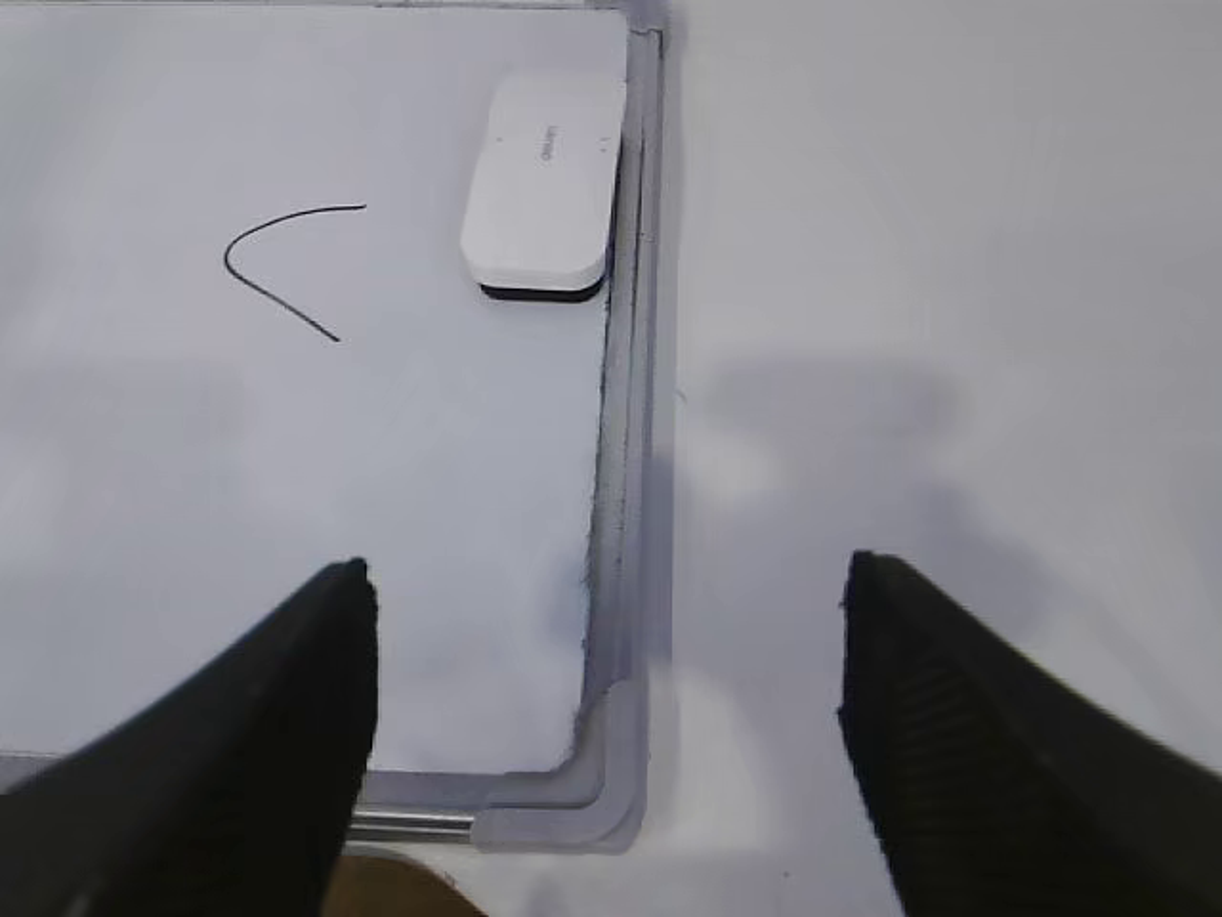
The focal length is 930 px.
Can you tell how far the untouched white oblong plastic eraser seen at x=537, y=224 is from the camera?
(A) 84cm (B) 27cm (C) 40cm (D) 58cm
C
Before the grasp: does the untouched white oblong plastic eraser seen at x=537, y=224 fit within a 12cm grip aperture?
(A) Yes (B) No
A
